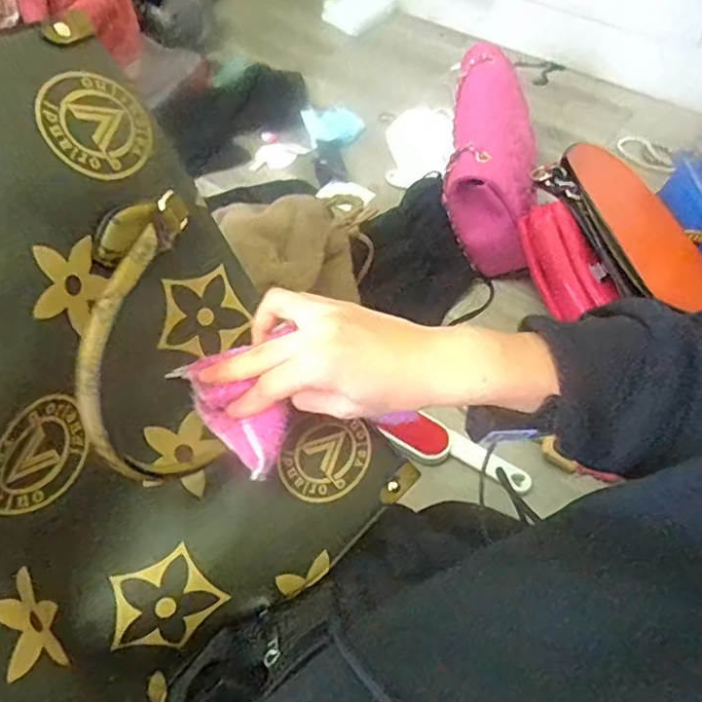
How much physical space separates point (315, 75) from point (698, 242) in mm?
768

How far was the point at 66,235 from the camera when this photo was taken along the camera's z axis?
365mm

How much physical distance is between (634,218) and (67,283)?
80.6cm

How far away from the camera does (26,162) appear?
353mm

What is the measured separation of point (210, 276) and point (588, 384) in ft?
0.838

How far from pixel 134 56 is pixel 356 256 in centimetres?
54.7

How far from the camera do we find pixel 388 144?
3.396 ft

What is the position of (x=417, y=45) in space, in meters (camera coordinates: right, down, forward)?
(0.133, -0.611, 1.213)

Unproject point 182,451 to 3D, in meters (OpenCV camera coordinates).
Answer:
(-0.110, 0.065, 0.395)

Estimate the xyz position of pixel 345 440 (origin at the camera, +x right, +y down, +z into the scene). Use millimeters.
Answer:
(-4, 63, 425)

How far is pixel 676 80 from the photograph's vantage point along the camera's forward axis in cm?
105.1

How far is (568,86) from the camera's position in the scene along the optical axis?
3.660ft

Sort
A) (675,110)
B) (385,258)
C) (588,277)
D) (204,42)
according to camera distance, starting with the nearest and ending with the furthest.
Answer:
(588,277) < (385,258) < (675,110) < (204,42)

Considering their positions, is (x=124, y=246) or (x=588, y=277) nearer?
(x=124, y=246)

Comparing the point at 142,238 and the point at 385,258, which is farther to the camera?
the point at 385,258

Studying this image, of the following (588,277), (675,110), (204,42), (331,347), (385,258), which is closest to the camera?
(331,347)

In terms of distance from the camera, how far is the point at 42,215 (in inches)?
14.19

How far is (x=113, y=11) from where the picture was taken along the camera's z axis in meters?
0.927

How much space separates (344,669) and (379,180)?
0.847m

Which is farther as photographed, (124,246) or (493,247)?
(493,247)

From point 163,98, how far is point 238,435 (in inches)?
35.20

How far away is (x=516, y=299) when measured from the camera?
2.726ft

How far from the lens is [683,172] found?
32.32 inches
